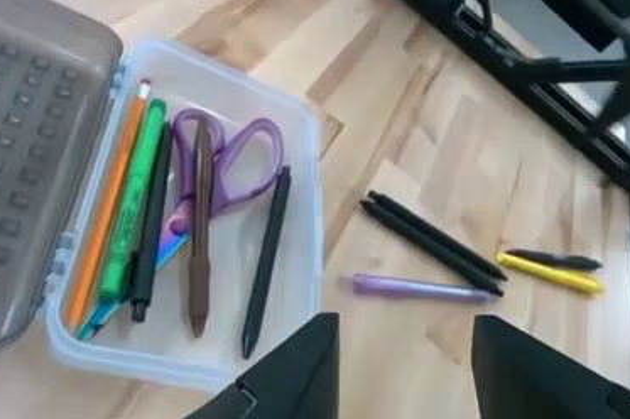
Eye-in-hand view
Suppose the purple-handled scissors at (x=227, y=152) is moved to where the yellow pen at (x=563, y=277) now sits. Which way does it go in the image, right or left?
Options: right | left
right
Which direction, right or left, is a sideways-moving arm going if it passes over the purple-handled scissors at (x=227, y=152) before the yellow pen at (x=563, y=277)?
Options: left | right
right
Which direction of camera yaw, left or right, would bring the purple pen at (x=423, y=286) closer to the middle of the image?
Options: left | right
right
